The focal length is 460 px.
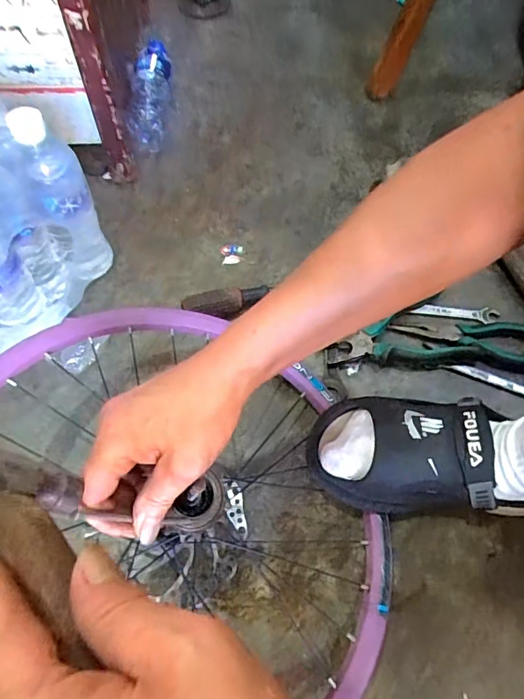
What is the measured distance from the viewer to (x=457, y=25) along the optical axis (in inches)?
33.76

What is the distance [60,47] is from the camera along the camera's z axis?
56.2cm

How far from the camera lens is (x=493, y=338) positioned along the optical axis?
588 millimetres

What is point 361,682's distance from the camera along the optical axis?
0.376 meters

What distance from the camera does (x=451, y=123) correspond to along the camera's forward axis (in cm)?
77.6

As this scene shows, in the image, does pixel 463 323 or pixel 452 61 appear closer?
pixel 463 323

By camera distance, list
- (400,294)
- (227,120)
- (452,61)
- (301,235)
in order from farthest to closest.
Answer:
(452,61)
(227,120)
(301,235)
(400,294)

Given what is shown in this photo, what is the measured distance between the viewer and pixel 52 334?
437 millimetres

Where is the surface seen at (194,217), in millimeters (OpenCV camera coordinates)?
(-96, -189, 658)

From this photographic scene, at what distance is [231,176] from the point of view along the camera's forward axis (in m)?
0.688

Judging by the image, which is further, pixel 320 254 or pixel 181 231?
pixel 181 231

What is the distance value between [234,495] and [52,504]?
0.239 m

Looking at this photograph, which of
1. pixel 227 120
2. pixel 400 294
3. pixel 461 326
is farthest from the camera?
pixel 227 120

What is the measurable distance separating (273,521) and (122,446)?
25.3 centimetres

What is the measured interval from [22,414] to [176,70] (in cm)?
59.6

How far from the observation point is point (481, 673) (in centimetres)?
42.3

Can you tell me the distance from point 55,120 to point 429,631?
77.0cm

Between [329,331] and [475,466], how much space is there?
21.1cm

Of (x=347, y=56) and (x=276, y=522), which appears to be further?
(x=347, y=56)

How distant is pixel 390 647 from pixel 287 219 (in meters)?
0.530

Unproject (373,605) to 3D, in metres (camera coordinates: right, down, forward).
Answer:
(0.100, 0.229, 0.412)

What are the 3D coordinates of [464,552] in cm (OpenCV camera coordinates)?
(20.7, 20.8, 47.0)

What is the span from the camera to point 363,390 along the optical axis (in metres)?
0.556
